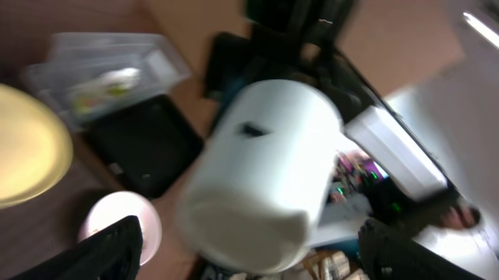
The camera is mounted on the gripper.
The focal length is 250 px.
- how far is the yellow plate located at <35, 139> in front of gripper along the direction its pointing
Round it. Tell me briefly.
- Estimated 27 centimeters.
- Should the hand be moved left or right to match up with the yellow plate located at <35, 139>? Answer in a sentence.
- Pretty sure it's left.
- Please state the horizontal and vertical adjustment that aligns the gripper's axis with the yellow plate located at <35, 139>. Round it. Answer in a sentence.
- You'd move 33 centimeters to the left and 10 centimeters down.
